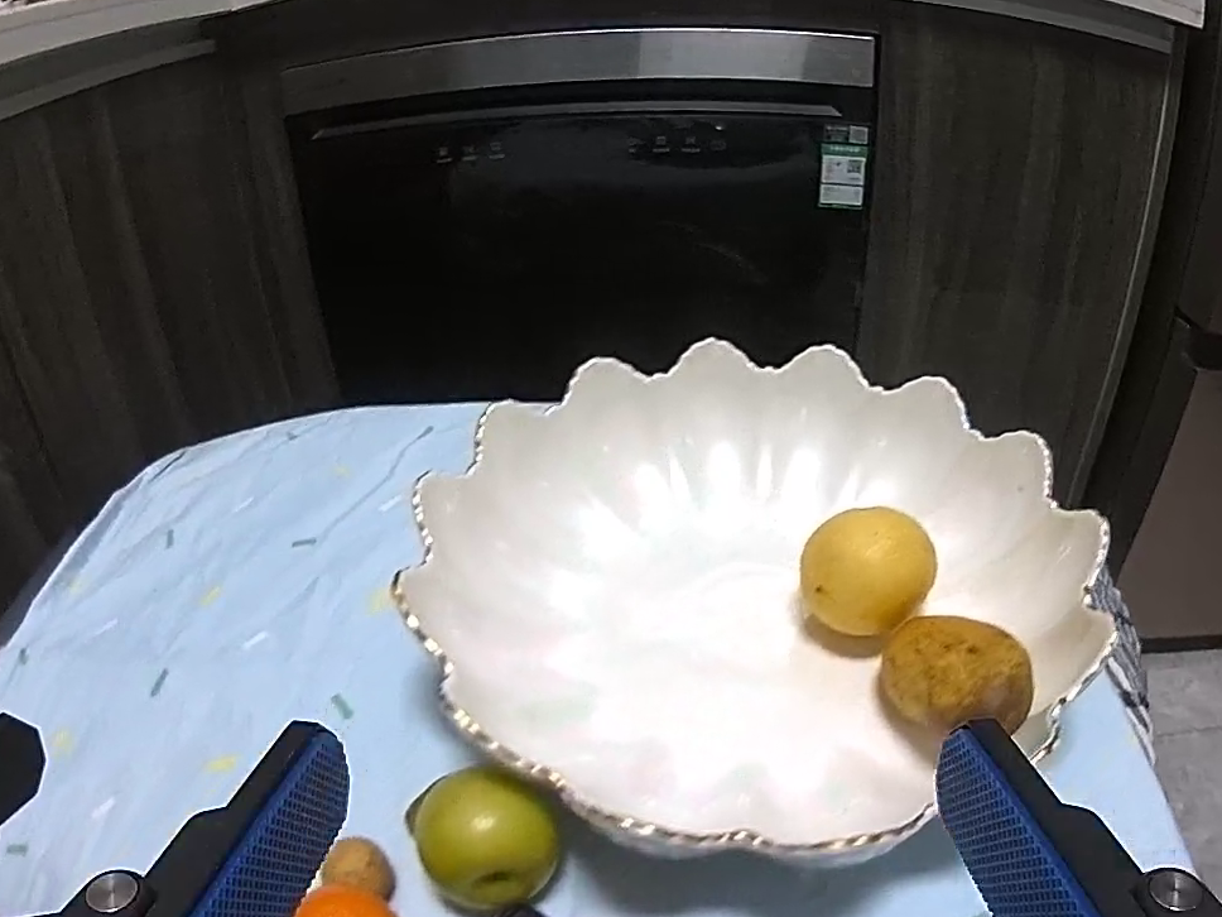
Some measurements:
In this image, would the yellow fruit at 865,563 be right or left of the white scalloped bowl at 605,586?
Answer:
right
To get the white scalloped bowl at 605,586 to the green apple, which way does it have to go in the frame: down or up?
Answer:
down
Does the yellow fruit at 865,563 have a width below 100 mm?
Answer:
Yes
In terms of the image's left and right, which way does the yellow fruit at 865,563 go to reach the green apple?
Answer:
left
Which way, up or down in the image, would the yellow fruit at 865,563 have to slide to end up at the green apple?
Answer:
down
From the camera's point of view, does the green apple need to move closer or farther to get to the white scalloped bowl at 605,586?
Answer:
farther
